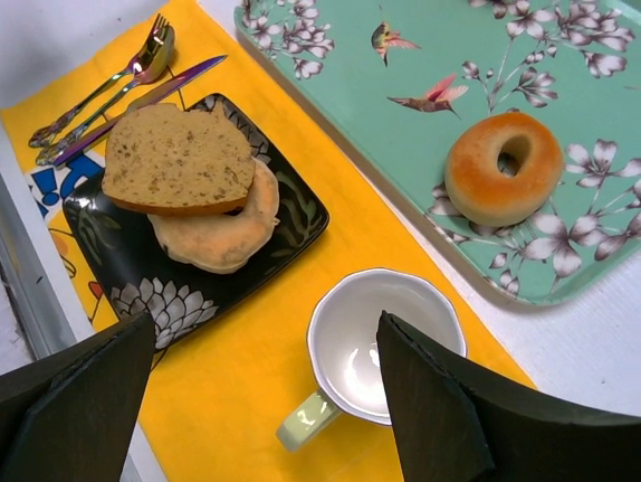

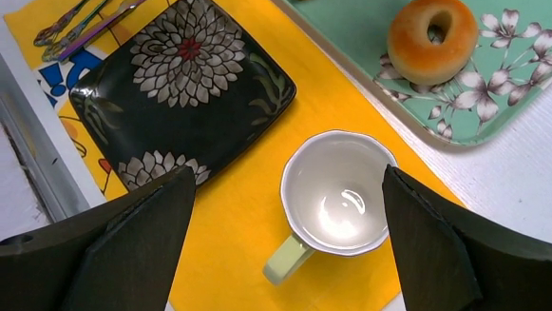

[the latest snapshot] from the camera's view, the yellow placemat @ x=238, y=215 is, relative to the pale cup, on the left.
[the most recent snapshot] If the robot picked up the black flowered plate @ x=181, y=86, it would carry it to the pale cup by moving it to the right in the frame.
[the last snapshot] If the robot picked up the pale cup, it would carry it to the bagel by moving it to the right in the frame.
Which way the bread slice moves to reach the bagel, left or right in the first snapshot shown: right.
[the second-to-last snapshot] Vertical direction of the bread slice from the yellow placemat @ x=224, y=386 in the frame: up
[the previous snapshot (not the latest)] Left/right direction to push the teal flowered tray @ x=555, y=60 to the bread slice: left.
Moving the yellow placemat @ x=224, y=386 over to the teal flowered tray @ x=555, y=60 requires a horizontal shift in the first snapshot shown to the right.
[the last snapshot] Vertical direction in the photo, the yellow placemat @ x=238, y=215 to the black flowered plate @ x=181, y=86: up.
